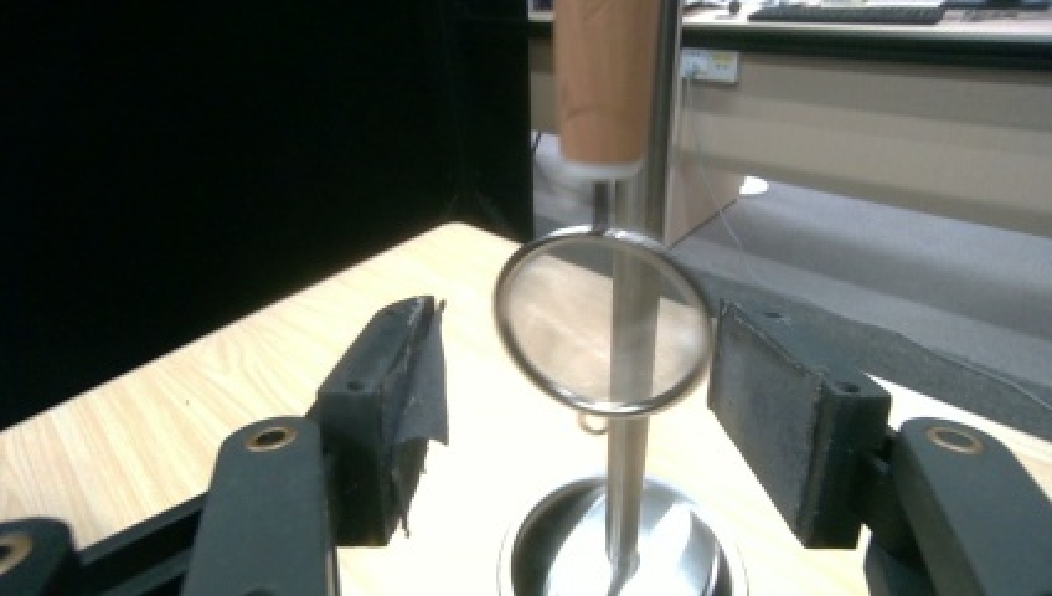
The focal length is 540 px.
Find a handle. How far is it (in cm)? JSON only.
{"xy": [604, 28], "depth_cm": 11.0}
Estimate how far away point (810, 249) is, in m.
1.978
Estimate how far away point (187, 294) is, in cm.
105.7
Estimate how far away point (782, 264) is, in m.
1.910
